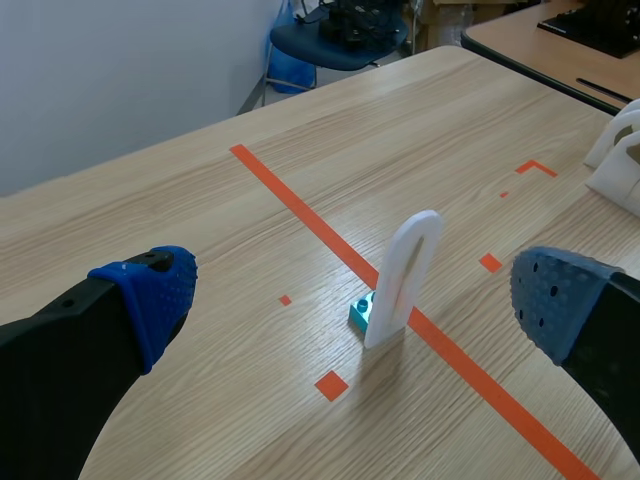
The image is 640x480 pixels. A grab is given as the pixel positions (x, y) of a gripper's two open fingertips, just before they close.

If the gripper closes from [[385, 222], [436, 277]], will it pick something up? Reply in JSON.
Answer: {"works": true}

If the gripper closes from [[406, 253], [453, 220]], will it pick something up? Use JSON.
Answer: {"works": false, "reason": "finger_hits_object"}

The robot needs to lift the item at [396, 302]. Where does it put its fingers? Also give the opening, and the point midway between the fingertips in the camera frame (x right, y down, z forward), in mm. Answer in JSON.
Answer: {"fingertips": [[382, 222], [435, 280]], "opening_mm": 58, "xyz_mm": [58, 2, 271]}

